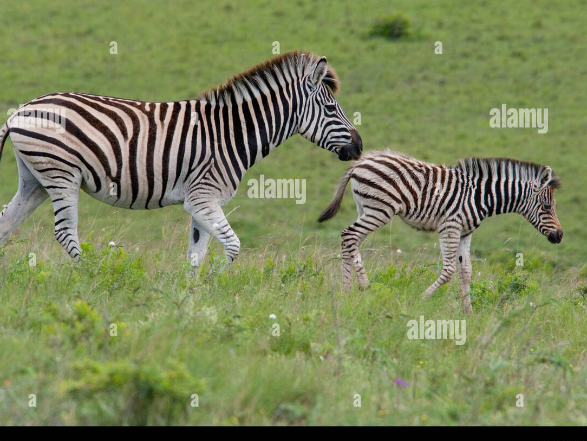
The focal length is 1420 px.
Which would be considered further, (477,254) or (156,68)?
(156,68)

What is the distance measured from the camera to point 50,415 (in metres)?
7.63

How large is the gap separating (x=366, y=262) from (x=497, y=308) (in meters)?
4.50

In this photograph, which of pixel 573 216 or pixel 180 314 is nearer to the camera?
pixel 180 314

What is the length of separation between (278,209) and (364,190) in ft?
87.7

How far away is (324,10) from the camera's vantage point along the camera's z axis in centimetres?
6973

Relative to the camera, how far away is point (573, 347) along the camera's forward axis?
12112 millimetres

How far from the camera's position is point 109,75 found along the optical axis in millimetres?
59514

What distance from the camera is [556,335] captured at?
1282 cm

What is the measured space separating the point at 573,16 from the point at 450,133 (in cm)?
1599

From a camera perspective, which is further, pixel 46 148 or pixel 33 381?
pixel 46 148

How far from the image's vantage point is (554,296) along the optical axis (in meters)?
15.8

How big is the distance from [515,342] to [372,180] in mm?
4584

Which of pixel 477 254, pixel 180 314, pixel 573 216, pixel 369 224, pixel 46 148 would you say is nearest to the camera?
pixel 180 314

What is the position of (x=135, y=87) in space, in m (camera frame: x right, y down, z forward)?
(-6.46, -5.44, 57.84)

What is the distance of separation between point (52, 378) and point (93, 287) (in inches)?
147

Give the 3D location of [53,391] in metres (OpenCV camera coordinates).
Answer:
(-1.35, 0.96, 7.98)

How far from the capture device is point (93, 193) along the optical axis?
1428 cm

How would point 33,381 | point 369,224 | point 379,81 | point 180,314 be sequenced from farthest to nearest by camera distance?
point 379,81
point 369,224
point 180,314
point 33,381

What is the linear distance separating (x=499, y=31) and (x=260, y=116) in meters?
52.0

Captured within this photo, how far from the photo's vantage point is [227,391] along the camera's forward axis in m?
8.55

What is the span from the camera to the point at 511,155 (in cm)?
4777

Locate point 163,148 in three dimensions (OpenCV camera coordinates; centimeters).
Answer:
(-132, -72, 1436)
